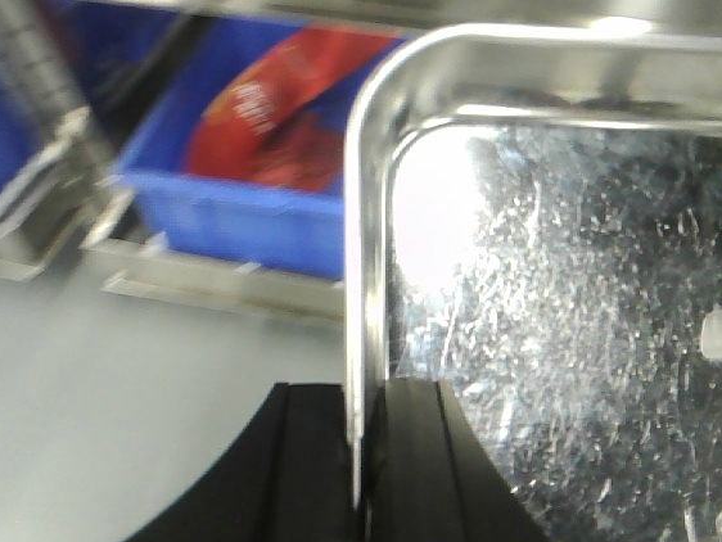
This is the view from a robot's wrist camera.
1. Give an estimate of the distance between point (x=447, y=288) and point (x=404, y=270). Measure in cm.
1.1 cm.
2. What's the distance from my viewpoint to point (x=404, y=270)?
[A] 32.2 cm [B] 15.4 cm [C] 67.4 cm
[B] 15.4 cm
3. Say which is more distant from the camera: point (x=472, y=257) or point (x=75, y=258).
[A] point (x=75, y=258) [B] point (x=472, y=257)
[A] point (x=75, y=258)
